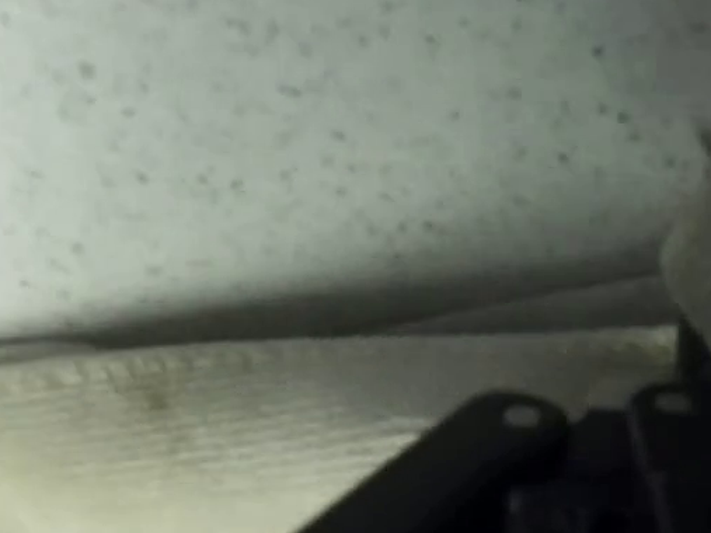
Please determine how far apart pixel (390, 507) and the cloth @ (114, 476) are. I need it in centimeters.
Approx. 11.9 cm.
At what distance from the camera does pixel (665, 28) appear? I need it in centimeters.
Approx. 15.6 cm.
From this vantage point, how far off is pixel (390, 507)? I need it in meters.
Approx. 0.108 m.
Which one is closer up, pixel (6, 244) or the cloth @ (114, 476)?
Pixel (6, 244).
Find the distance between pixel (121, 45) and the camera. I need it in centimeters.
Approx. 15.8 cm.
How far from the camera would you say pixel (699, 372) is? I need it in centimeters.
Approx. 13.6 cm.
